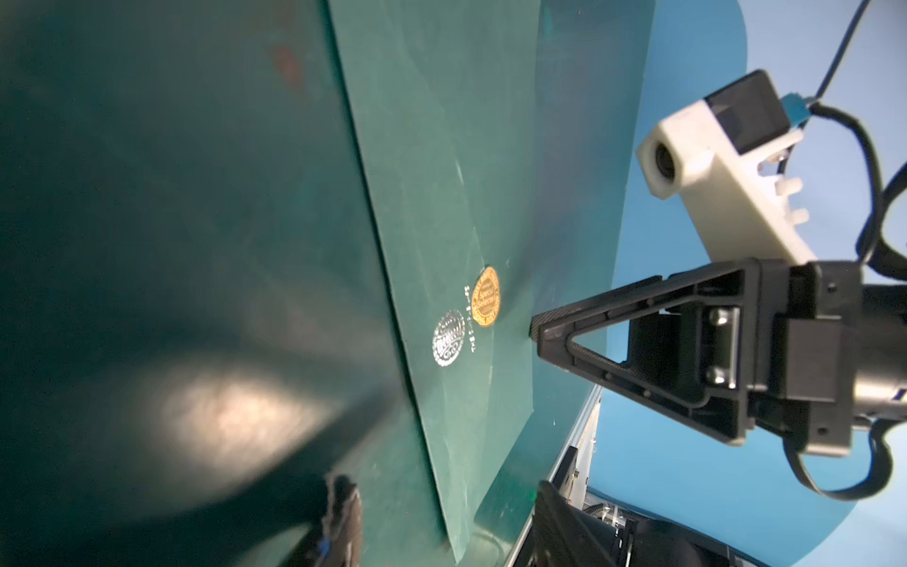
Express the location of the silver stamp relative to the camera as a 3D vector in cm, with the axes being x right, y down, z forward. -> (0.2, 0.6, 12.4)
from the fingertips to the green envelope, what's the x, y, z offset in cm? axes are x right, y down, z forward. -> (-0.3, -11.4, -0.8)
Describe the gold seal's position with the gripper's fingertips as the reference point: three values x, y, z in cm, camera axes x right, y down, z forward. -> (1.8, -5.6, 4.8)
